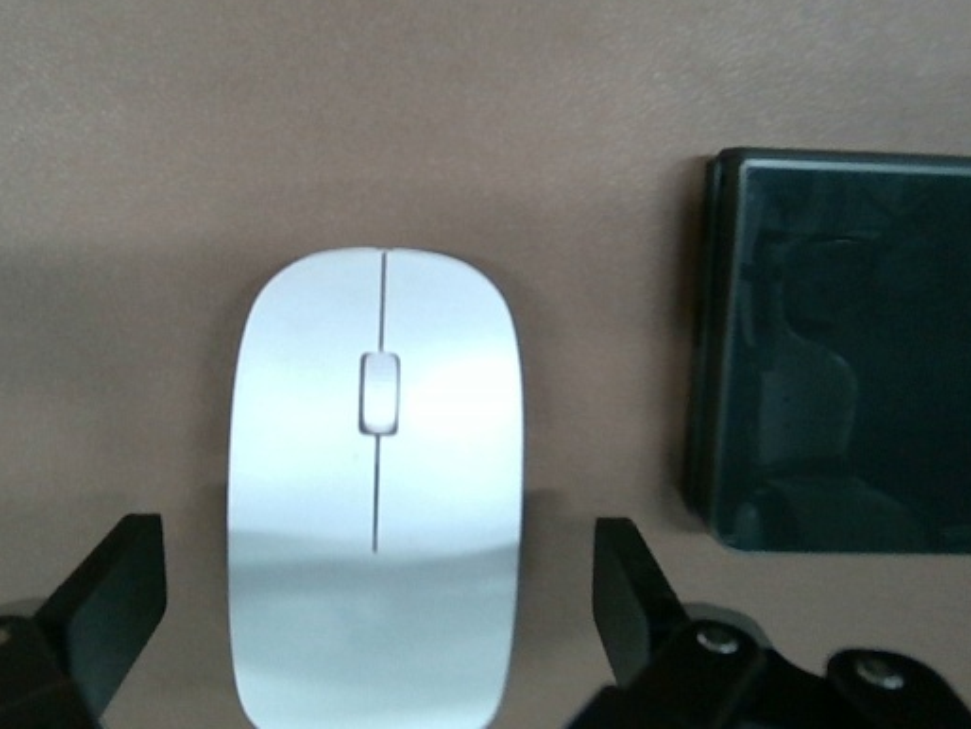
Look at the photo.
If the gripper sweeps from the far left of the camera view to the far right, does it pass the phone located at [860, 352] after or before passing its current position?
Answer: after
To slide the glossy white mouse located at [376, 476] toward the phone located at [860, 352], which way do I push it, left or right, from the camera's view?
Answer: right
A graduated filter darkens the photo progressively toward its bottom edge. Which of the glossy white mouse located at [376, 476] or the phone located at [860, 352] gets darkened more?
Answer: the glossy white mouse
